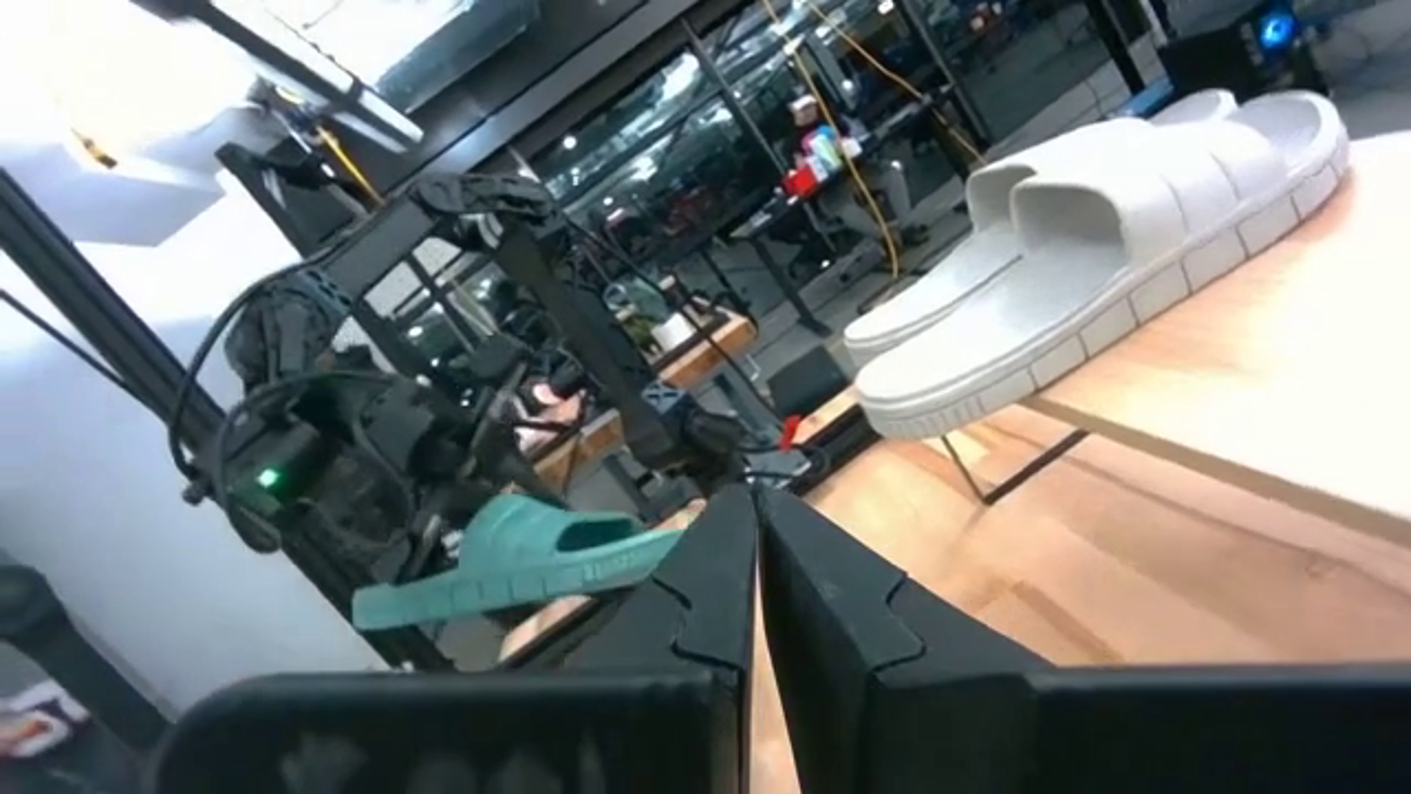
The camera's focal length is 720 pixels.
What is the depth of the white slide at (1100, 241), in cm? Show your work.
Physical size ≈ 24.7 cm
Edge pixels: (860, 393), (1325, 101)
Size in pixels = √((1325 − 860)² + (393 − 101)²) = 549 px
Depth = focal length × physical size ÷ size in pixels = 720 × 24.7 ÷ 549 = 32.4 cm
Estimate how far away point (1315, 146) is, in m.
0.304
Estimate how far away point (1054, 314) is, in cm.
32.3
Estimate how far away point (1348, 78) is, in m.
2.767
